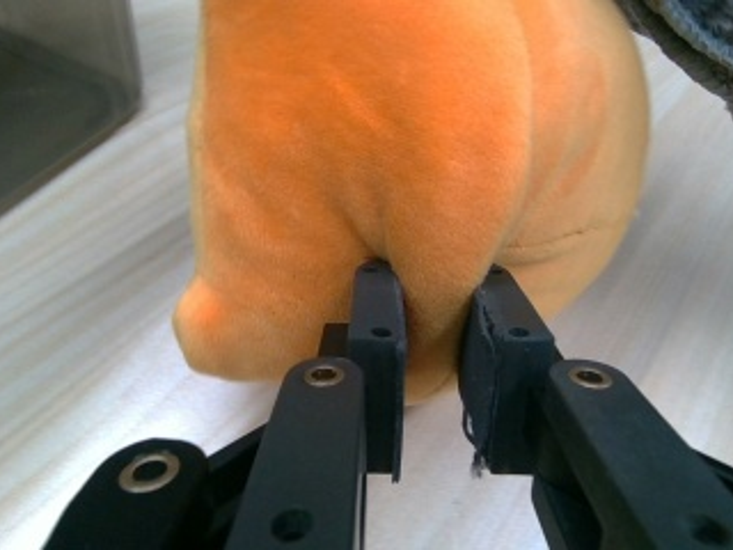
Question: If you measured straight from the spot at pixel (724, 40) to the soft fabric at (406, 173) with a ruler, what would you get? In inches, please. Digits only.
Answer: 3.9

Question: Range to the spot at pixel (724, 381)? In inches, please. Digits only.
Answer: 7.1

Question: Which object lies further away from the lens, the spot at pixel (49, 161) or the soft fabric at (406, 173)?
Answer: spot at pixel (49, 161)

